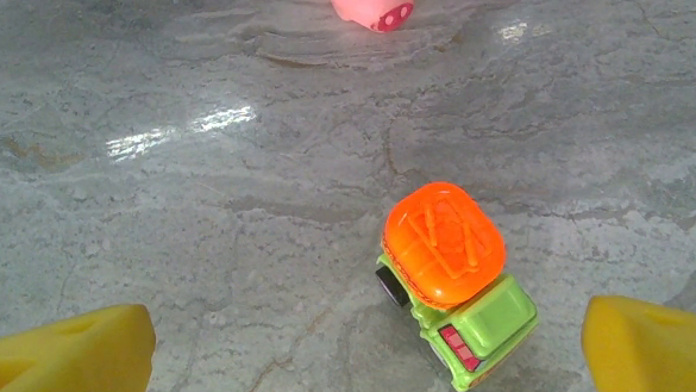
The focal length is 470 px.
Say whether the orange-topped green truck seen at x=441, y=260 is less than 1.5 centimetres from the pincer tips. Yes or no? No
